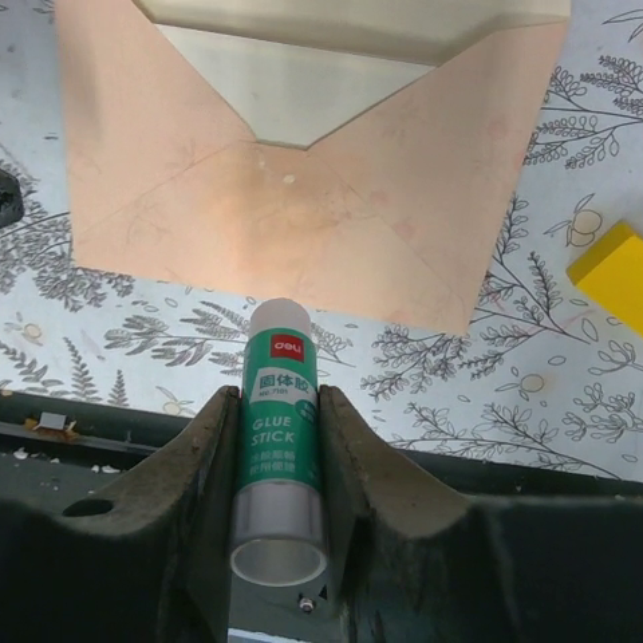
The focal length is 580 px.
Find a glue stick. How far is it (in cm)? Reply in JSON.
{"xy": [279, 559], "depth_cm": 11.5}
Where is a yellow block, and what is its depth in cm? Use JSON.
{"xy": [634, 281], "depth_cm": 19.5}
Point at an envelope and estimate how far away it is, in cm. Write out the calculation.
Pixel: (299, 130)
Edge pixels: (67, 166), (520, 166)
Span in pixels = 520 - 67 = 453 px
True span ~ 16.3 cm
Distance from the camera = focal length * true span / span in pixels = 580 * 16.3 / 453 = 20.9 cm
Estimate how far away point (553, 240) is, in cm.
20.5
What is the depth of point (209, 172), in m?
0.211
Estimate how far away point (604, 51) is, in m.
0.173
